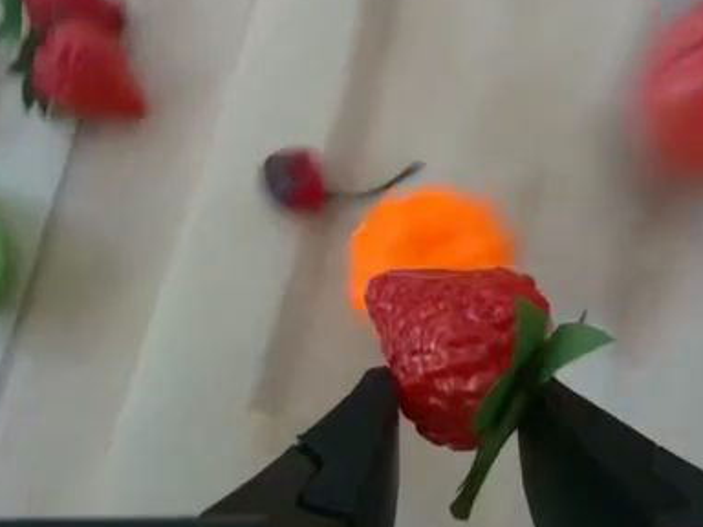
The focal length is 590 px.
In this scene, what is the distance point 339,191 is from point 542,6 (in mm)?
104

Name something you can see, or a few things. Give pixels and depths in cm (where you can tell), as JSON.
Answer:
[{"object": "green stem", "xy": [480, 471]}, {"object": "red toy strawberry", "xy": [451, 346], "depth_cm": 9.2}]

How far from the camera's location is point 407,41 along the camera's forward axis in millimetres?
225

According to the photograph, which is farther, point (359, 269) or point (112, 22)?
point (112, 22)

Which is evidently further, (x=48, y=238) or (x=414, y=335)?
(x=48, y=238)

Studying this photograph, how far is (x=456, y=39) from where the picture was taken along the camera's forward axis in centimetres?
22.3

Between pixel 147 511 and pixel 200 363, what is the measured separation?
2.03 inches

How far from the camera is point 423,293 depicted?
10.3 centimetres

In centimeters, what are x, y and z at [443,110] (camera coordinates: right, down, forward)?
(3.4, -5.5, 21.7)

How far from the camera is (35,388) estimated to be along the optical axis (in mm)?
214

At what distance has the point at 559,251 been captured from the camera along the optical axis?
0.20m

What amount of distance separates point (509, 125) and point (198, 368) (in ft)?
0.46

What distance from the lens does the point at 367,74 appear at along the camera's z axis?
0.736 feet

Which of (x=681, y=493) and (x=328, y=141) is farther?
(x=328, y=141)

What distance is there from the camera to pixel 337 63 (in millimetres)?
227

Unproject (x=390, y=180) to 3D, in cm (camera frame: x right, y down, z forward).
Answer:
(1.4, -3.0, 21.3)

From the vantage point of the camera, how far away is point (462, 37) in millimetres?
222

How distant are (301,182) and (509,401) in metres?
0.12
